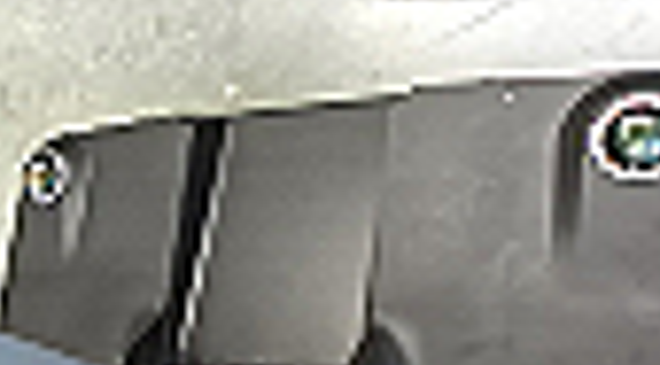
Weighing the spot at (213, 182) against the spot at (609, 298) for camera distance, the nearer is the spot at (609, 298).
The spot at (89, 19) is farther from the camera than the spot at (252, 345) by 20.4 inches.
The image puts the spot at (3, 174) at a depth of 44.8 inches.
From the look of it, the spot at (656, 260) is 17.5 inches from the camera.
From the viewpoint of this photo, the spot at (221, 330) is 23.6 inches away.
Straight-line distance, the spot at (221, 330) to the spot at (89, 19): 27.2 inches.
